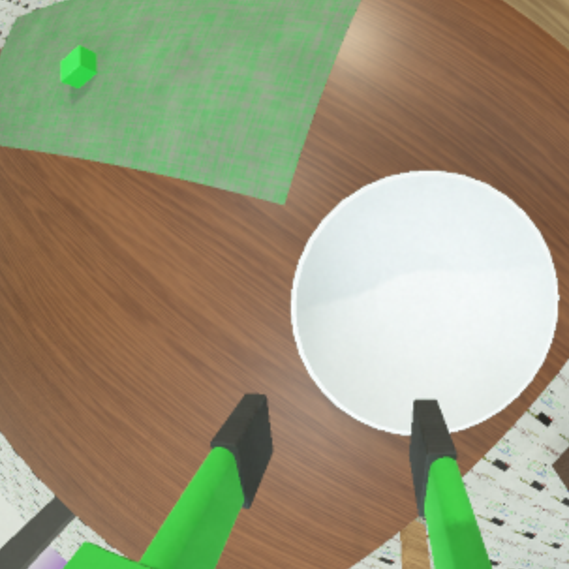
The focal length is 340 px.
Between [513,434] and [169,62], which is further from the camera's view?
[513,434]

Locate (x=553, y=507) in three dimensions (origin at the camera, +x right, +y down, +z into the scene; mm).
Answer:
(1289, 1160, 1087)

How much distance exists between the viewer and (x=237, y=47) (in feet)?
0.93

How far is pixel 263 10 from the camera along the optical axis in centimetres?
27.0

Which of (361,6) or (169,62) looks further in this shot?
(169,62)

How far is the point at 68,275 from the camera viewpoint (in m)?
0.38

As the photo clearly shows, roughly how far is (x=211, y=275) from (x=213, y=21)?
0.26m

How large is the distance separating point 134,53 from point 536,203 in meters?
0.45

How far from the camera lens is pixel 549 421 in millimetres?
1056

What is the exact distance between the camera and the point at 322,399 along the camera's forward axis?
308 millimetres

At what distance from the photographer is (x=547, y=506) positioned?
109.5 cm

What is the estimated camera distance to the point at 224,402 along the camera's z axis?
13.29 inches

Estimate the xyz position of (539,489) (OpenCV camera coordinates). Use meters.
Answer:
(1.159, 0.996, 1.099)

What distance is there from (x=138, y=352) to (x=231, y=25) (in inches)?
13.87

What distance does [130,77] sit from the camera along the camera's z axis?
0.32 metres

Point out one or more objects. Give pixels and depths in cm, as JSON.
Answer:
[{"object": "block", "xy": [79, 66], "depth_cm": 30.3}, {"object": "bowl", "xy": [425, 301], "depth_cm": 26.6}]

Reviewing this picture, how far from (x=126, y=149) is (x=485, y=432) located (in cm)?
46.7
